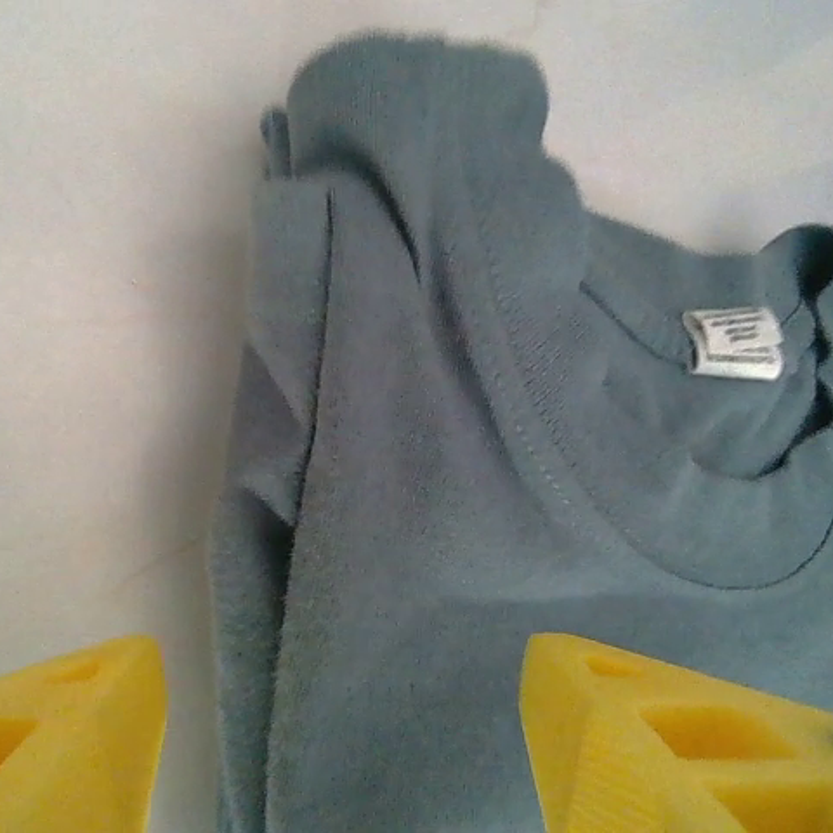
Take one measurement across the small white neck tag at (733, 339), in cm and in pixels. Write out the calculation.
Real size ≈ 1.8 cm
Edge pixels: (733, 309), (733, 379)
Size in the image = 379 - 309 = 70 px
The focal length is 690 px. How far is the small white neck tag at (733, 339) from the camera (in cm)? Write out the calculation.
Distance from the camera = focal length * real size / size in the image = 690 * 1.8 / 70 = 17.7 cm
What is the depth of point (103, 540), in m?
0.122
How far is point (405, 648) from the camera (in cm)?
12.1
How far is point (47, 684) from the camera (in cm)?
7.6
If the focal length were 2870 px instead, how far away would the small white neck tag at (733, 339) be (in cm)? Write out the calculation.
Distance from the camera = focal length * real size / size in the image = 2870 * 1.8 / 70 = 73.8 cm
